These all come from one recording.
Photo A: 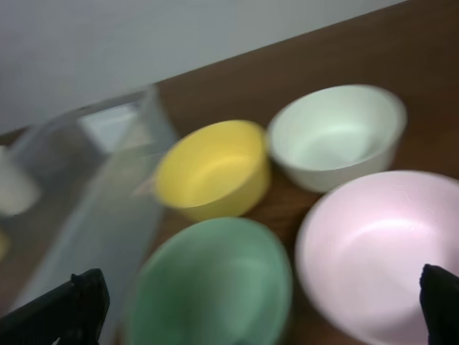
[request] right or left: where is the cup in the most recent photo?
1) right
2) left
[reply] 1
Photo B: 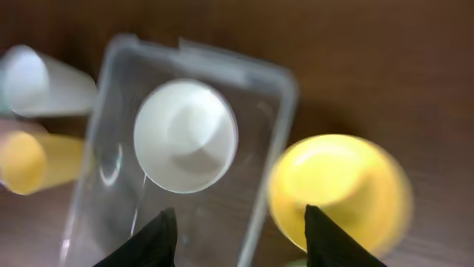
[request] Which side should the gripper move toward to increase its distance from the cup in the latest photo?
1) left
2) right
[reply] 2
